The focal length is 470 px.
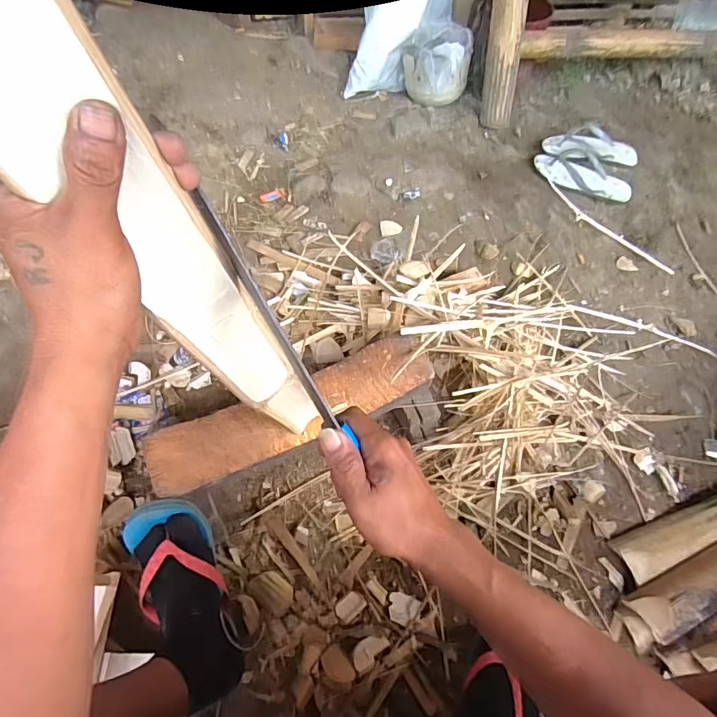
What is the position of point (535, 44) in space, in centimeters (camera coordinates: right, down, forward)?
(45.4, -80.4, 120.0)

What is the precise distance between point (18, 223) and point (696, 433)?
1.095 m

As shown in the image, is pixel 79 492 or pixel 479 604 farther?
pixel 479 604

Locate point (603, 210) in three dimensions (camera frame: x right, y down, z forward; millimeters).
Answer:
(627, -381, 1201)

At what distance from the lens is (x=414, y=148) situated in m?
1.217

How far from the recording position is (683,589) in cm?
69.9

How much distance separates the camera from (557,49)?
1.214 m

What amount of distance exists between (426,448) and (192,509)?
35.6cm

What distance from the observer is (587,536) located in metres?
0.766

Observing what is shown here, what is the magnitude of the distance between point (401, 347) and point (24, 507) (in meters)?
0.594

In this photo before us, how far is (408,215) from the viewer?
111.5cm

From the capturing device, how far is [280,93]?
1.326 m

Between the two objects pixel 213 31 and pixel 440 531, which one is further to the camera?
pixel 213 31

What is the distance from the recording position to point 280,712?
59.7 centimetres

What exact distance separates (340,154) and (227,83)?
41.9 cm

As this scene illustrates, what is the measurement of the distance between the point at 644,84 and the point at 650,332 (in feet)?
3.212

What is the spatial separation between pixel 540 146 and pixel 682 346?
2.099 feet

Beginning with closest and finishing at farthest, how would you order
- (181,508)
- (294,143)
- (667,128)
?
1. (181,508)
2. (294,143)
3. (667,128)

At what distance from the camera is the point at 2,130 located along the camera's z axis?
0.196 metres

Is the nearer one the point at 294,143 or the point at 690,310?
the point at 690,310

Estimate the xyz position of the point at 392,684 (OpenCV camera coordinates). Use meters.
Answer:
(0.045, 0.438, 0.630)

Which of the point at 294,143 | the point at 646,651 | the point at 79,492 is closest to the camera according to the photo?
the point at 79,492

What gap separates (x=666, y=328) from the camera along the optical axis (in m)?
1.054
